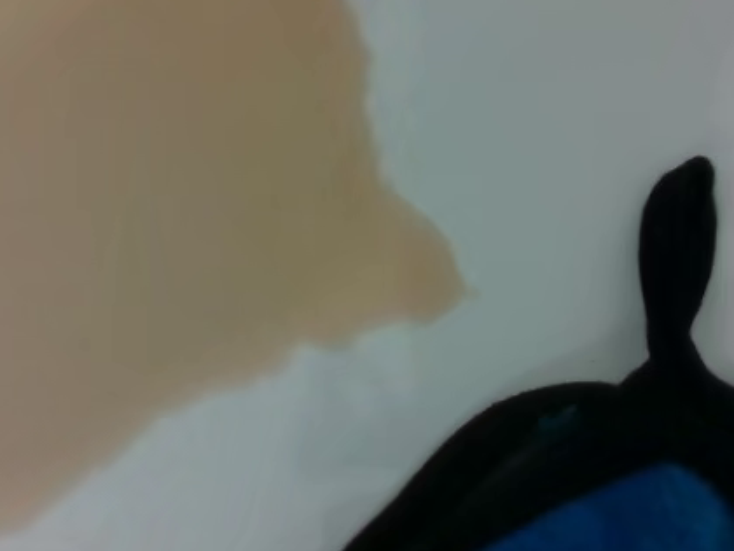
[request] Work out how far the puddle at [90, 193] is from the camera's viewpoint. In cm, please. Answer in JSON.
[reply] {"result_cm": 18.5}
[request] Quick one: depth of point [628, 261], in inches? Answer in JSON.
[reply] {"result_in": 7.5}
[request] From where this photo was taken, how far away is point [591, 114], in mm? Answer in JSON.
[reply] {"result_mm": 196}
